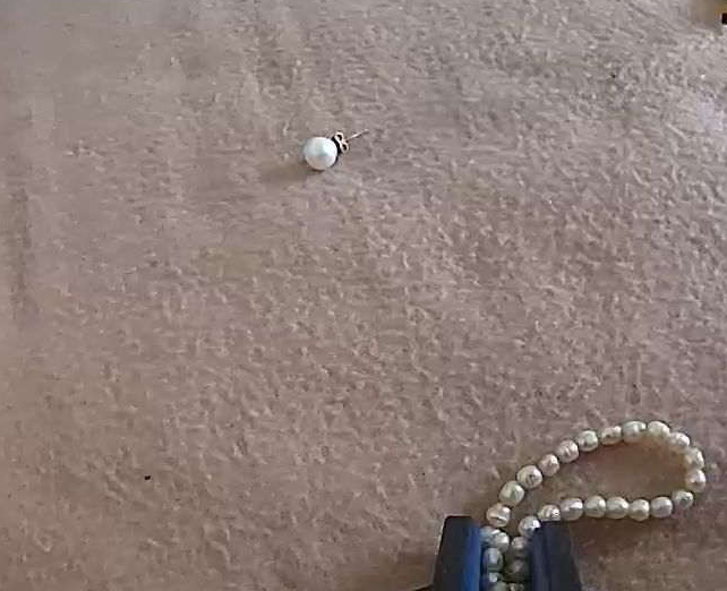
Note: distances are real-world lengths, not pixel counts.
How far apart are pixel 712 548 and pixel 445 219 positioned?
3.63 inches

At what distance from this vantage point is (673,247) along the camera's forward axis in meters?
0.14

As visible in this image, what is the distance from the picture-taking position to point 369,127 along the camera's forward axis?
0.18m

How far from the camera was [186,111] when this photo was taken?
0.20 metres

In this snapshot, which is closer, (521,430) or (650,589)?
(650,589)

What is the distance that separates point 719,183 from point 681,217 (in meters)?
0.02

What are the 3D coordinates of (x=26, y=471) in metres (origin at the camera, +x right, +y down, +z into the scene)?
(-0.079, 0.037, 0.144)

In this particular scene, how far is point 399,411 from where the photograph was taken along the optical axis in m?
0.14

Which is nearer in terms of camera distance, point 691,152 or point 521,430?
point 521,430

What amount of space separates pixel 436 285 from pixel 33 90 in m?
0.17

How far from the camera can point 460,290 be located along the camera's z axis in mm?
149

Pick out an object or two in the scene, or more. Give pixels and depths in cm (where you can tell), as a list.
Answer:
- pink blanket (383, 327): 14.7 cm
- white pearl necklace (610, 503)

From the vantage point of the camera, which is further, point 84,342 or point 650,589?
point 84,342

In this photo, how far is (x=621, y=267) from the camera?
5.71 inches

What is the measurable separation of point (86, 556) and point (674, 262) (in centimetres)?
14.2

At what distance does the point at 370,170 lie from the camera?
172 millimetres

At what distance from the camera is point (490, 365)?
0.453 feet

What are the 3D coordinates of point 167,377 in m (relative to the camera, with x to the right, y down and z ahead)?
(-0.044, 0.017, 0.150)
